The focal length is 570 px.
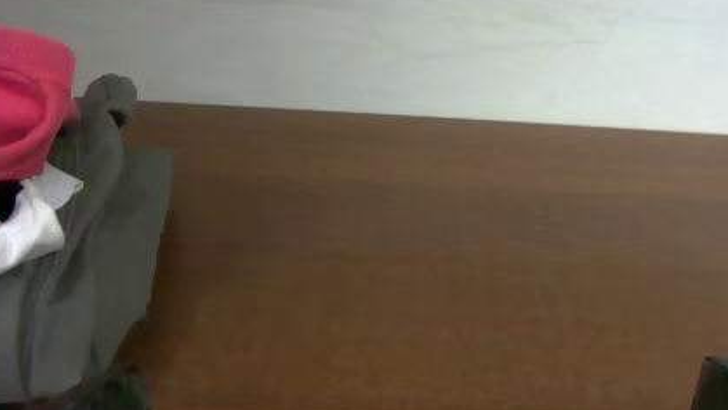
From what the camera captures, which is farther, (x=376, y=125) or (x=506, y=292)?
(x=376, y=125)

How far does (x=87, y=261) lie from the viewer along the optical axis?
1.026 ft

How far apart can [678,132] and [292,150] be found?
1.384ft

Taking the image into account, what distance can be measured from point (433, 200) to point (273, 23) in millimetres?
260

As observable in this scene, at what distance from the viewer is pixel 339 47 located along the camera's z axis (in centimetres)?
58.9

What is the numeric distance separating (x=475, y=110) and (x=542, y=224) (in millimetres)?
206

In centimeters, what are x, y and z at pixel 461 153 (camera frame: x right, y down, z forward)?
(9.6, -5.0, 54.6)

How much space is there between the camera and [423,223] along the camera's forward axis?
0.45 metres

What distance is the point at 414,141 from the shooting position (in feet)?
1.86

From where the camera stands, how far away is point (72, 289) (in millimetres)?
297

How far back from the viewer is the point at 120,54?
62.0 centimetres

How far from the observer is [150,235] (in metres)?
0.37

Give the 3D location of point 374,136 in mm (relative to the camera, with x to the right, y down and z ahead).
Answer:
(12, -70, 579)

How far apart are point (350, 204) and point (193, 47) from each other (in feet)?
0.89

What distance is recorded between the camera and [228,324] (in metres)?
0.35

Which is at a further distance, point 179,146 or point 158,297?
point 179,146

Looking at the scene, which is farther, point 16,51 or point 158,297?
point 158,297

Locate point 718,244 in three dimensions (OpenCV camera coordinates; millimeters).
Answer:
(280, 31, 417)

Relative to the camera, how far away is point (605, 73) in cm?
57.1

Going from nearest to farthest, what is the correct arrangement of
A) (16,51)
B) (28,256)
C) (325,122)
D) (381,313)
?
(16,51) < (28,256) < (381,313) < (325,122)

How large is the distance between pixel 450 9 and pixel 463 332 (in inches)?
13.75

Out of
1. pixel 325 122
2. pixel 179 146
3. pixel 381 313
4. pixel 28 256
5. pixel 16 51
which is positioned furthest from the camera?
pixel 325 122

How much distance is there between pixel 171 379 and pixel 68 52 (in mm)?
172
